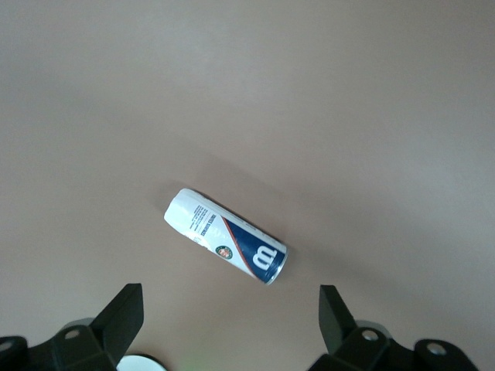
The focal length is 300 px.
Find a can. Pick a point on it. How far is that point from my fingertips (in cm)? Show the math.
Where the fingertips would meet: pixel (231, 302), depth ≈ 16.4 cm
Can: pixel (234, 239), depth ≈ 48.7 cm
Forward = object depth - fingertip depth = 48.7 - 16.4 = 32.3 cm
Right of the fingertips ≈ -1.4 cm
Down from the fingertips ≈ 2.1 cm
Total distance = sqrt(forward^2 + right^2 + down^2) = sqrt(32.3^2 + (-1.4)^2 + 2.1^2) = 32.4 cm
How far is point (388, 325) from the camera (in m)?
0.56
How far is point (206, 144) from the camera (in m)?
0.52
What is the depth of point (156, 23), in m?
0.48
